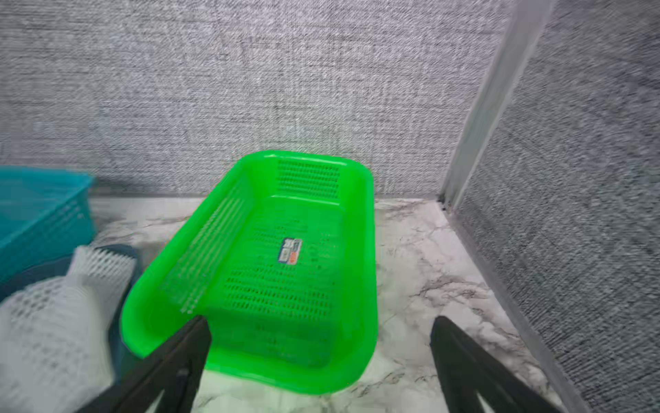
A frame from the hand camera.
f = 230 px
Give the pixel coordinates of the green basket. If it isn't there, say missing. (360, 267)
